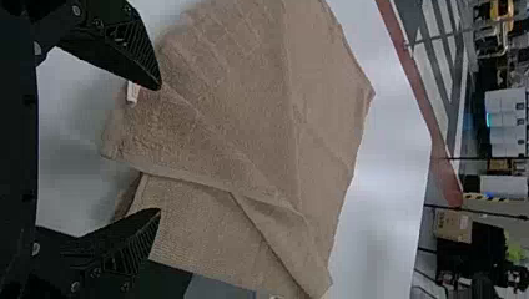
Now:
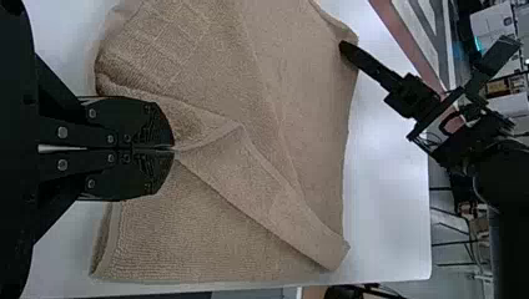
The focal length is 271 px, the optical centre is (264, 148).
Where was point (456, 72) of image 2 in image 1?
[462, 142]
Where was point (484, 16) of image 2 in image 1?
[498, 96]
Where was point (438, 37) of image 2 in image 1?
[452, 105]
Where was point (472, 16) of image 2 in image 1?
[487, 93]
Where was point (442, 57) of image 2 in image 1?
[452, 124]
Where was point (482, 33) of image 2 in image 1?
[493, 110]
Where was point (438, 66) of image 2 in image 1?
[447, 132]
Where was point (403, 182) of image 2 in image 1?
[394, 232]
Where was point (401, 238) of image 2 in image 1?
[381, 286]
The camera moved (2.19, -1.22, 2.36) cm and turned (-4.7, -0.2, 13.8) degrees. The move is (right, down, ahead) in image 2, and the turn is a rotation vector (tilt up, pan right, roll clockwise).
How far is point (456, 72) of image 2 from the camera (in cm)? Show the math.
Same point in image 1: (462, 142)
Lens distortion: small
Without the rotation = (462, 142) rotated by (4.7, 0.2, -13.8) degrees = (456, 72)
Disparity in x = 456 - 456 = 0 px, too small to triangulate
Depth by eye ≈ 584.8 cm
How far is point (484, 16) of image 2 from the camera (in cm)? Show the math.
Same point in image 1: (498, 96)
Lens distortion: small
Without the rotation = (498, 96) rotated by (4.7, 0.2, -13.8) degrees = (484, 16)
Disparity in x = 484 - 484 = 0 px, too small to triangulate
Depth by eye ≈ 647.2 cm
